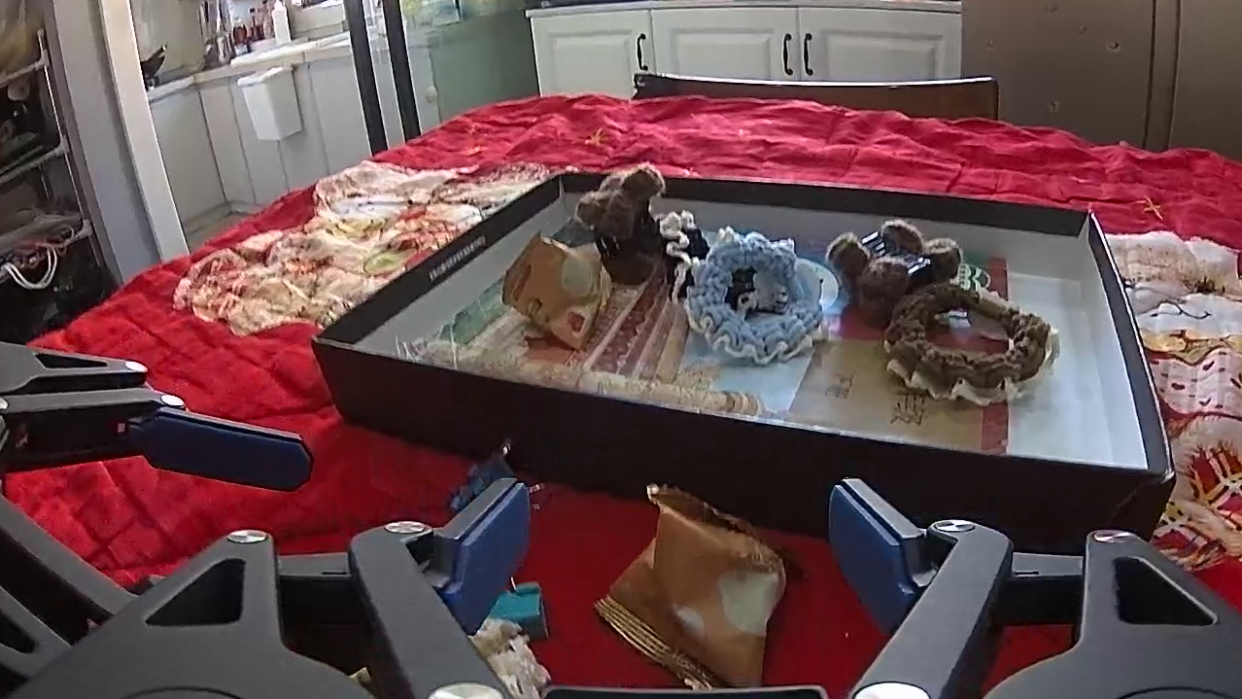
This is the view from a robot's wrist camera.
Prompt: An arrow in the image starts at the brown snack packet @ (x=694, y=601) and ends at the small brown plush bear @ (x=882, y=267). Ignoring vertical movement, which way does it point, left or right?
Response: right

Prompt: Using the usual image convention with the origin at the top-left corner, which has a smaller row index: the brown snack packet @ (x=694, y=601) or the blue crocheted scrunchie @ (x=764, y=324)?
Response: the blue crocheted scrunchie

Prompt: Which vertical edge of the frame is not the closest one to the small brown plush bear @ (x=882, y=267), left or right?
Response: left

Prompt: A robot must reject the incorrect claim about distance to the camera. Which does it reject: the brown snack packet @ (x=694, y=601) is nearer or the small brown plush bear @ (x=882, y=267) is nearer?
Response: the small brown plush bear is nearer

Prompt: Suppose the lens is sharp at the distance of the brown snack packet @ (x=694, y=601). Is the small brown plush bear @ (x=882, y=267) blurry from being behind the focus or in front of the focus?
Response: behind the focus

